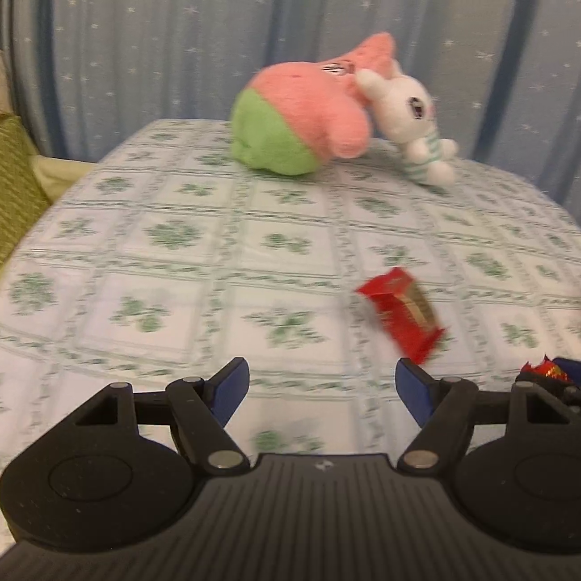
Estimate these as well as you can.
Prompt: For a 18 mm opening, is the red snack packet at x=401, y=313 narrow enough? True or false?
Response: false

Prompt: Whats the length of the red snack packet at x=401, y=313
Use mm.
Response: 66 mm

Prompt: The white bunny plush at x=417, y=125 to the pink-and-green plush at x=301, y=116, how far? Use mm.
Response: 157 mm

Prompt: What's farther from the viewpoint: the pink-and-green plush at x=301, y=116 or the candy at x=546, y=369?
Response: the pink-and-green plush

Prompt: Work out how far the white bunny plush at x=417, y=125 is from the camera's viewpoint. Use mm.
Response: 382 mm

